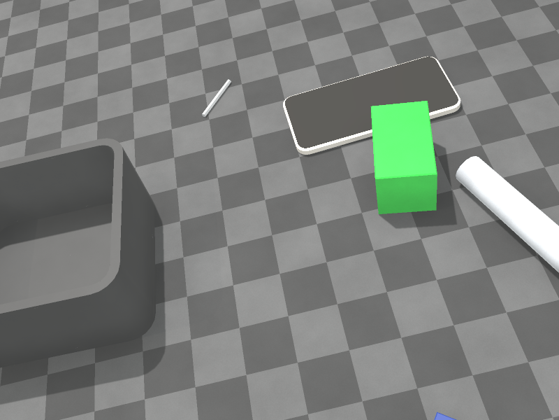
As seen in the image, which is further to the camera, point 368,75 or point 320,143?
point 368,75

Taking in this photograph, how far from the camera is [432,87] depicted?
0.593 m

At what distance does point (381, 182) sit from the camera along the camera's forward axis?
1.624 ft

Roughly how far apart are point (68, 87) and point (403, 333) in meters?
0.462

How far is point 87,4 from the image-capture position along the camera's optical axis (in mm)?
796

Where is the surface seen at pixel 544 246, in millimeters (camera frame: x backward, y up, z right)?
(-463, -26, 193)

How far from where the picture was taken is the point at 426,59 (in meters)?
0.617

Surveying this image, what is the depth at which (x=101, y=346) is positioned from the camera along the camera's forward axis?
0.503m

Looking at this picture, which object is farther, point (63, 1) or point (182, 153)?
point (63, 1)

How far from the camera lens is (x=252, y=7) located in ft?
2.395

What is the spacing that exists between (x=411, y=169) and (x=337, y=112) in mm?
131

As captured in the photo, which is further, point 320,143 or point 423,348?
point 320,143

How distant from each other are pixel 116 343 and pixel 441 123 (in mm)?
340

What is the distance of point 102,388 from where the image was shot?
19.02 inches

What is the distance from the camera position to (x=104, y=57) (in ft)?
2.379

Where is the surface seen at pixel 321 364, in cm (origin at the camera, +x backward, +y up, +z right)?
(-46.2, -11.2, 3.0)

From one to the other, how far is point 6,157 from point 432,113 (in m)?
0.430
